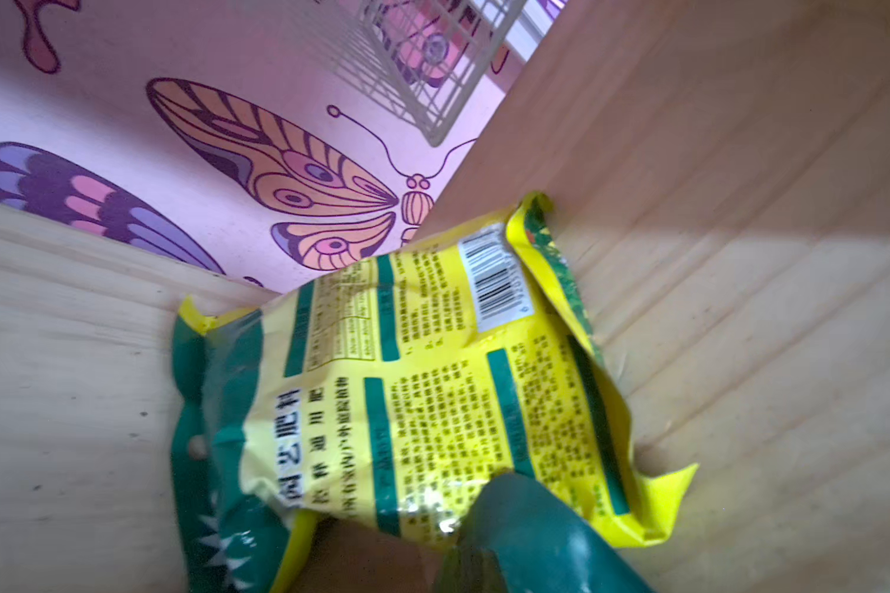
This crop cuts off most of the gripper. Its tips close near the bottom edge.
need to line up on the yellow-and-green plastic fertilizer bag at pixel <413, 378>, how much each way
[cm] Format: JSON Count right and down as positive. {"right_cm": -1.7, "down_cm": -2.8}
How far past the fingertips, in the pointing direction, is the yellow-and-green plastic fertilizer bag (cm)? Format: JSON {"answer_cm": 3.7}
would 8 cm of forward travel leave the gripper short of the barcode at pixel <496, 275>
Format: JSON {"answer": false}
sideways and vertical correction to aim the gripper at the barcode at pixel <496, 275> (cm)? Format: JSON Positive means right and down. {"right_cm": 0.7, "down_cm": -5.1}
